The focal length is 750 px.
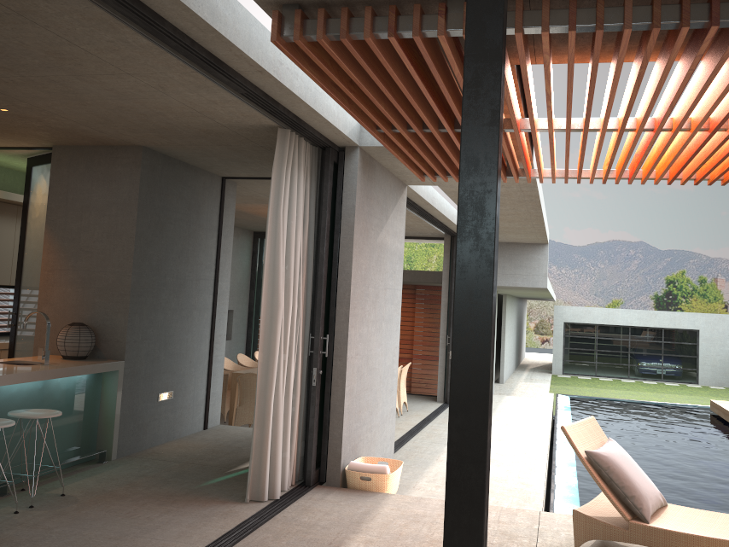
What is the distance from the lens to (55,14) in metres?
3.79

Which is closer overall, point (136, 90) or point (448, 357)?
point (136, 90)

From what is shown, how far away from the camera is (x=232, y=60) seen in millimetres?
4379

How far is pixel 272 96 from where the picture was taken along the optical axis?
5.16 m

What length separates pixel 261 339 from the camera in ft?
19.6

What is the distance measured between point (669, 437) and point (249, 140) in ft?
29.0

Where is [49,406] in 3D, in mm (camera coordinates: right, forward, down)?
(-2627, 6415, 1107)

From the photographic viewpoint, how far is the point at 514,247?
15.8 m

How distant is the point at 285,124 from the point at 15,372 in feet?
9.13

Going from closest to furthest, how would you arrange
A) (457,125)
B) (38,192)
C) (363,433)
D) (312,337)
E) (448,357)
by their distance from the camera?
(457,125)
(312,337)
(363,433)
(38,192)
(448,357)

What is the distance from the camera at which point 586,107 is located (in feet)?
14.0

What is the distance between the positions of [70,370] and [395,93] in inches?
150

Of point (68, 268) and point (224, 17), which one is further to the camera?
point (68, 268)

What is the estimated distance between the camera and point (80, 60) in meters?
4.55

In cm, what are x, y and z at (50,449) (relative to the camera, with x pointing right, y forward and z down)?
(-263, 646, 147)

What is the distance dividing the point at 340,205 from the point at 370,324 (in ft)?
4.35

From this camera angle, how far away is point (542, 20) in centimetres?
313

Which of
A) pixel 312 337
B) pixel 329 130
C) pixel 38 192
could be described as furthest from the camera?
pixel 38 192

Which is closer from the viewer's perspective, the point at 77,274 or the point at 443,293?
the point at 77,274

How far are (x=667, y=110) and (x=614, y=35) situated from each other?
824 mm

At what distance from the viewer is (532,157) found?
6.77 metres

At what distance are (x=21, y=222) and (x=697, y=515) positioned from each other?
7.07m

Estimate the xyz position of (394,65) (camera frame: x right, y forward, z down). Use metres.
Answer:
(0.16, 3.82, -1.07)
